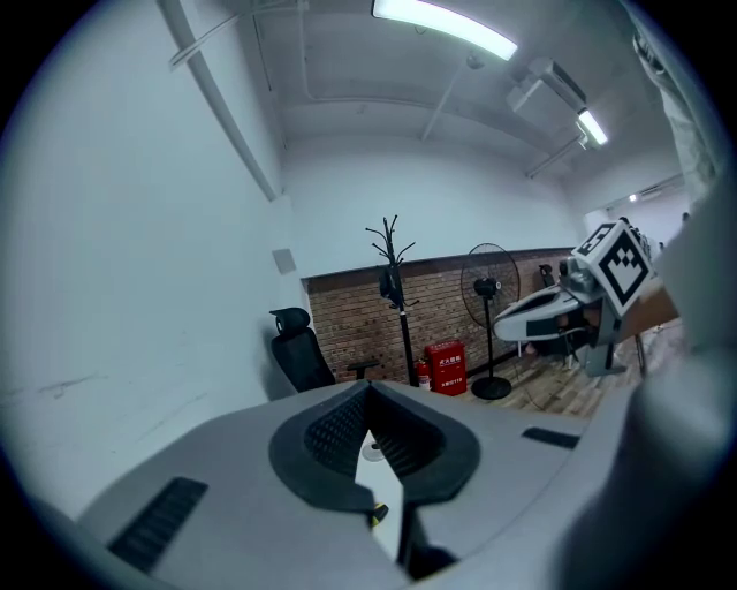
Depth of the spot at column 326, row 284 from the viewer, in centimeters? 172.5 centimeters
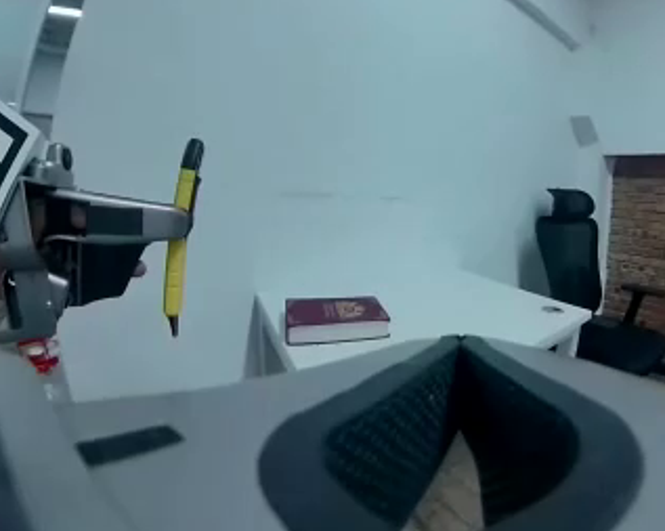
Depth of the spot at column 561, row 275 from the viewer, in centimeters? 132.8 centimeters
